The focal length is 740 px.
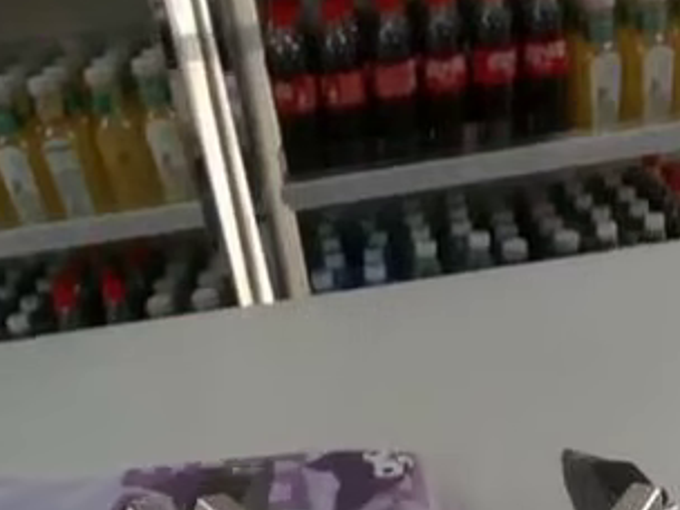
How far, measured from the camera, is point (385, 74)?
1.040 metres

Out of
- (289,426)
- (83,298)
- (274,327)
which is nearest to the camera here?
(289,426)

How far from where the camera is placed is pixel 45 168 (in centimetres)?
110.1

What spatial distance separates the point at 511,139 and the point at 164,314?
1.916ft

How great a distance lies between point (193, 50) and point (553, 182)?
70.8 cm

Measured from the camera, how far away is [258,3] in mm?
1148

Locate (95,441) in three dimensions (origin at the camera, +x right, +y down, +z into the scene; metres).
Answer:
(-0.144, 0.111, 0.443)

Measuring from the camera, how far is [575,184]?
128.9 centimetres

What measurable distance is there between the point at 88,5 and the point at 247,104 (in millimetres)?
464

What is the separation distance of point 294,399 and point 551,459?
0.531 feet

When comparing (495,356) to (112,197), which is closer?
(495,356)

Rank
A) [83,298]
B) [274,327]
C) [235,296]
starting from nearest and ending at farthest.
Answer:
[274,327] < [235,296] < [83,298]

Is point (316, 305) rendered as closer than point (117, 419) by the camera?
No

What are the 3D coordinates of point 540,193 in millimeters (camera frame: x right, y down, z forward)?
(358, -108, 1308)

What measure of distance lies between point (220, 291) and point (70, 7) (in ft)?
1.876

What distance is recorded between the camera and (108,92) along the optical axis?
3.489ft

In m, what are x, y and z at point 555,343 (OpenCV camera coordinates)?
(0.136, 0.056, 0.454)

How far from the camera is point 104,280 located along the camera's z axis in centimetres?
119.6

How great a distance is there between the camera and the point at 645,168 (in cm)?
125.9

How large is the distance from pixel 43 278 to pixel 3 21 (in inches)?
17.36

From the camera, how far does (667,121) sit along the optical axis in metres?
1.043

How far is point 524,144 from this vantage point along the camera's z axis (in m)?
1.059

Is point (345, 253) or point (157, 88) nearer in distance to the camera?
point (157, 88)
